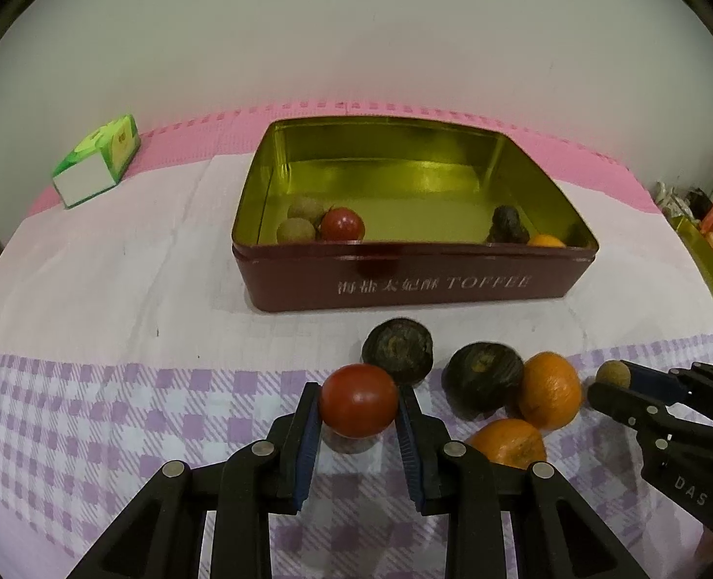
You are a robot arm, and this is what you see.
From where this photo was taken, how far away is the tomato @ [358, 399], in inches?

That's 4 inches.

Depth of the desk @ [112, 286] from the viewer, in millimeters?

Depth: 179 millimeters.

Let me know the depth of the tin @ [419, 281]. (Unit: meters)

The camera is 0.16 meters from the tin @ [419, 281].

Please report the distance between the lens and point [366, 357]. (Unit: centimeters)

14 centimeters or so.

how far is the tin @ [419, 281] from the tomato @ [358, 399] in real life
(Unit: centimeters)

My estimate is 8 centimeters.

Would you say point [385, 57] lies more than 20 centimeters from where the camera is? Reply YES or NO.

YES.

